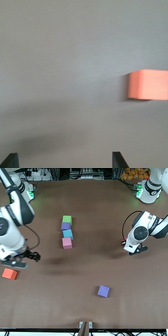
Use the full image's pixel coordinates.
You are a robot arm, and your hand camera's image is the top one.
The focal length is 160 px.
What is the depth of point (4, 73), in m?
0.360
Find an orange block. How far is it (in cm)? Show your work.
Location: (149, 85)
Opposite edges: (148, 100), (150, 69)
Apparent span = √((150 − 148)² + (100 − 69)²) = 31 px
True span ≈ 6.2 cm
Depth = focal length × true span / apparent span = 160 × 6.2 / 31 = 32.0 cm
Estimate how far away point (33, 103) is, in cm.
36.7
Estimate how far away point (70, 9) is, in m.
0.360
